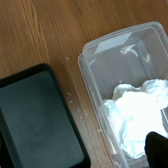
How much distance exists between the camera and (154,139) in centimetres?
8.9

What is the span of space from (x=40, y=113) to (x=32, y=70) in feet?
0.37

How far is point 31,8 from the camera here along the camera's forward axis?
41.5 centimetres

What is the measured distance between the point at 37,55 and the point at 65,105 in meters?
0.15

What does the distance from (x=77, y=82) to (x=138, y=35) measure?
0.19 meters

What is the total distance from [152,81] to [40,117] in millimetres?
291

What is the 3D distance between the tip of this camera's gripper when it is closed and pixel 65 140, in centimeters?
30.8

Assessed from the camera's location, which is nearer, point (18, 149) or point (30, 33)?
point (18, 149)

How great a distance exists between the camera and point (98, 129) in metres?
0.40

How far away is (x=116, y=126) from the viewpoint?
0.36 m

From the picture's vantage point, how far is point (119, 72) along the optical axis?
42.1 centimetres

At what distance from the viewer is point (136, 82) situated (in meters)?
0.42

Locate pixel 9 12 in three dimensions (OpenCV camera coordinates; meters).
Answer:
(-0.207, -0.198, 0.404)

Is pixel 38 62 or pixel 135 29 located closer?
pixel 135 29

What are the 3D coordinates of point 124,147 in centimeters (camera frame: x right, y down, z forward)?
(9.1, 14.4, 34.6)

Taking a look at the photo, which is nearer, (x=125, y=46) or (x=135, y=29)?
(x=135, y=29)

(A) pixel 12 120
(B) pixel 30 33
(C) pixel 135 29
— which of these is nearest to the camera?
(C) pixel 135 29

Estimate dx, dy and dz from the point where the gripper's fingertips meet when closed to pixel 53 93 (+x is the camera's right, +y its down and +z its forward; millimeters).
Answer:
(-73, -9, 296)

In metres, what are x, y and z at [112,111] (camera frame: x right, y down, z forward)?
(0.064, 0.062, 0.352)

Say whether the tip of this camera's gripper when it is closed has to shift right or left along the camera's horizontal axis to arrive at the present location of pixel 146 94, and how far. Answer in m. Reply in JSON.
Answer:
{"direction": "right", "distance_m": 0.150}

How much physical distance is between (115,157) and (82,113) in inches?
5.51

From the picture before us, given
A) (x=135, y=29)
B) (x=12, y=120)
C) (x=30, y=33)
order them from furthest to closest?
(x=30, y=33), (x=12, y=120), (x=135, y=29)

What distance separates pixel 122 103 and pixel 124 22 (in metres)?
0.25

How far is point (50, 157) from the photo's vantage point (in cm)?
36.9

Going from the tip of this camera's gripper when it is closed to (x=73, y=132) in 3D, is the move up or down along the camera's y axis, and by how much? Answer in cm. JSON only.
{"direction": "down", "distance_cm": 8.9}

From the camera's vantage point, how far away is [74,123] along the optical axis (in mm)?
389

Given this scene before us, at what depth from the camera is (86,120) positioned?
1.296 feet
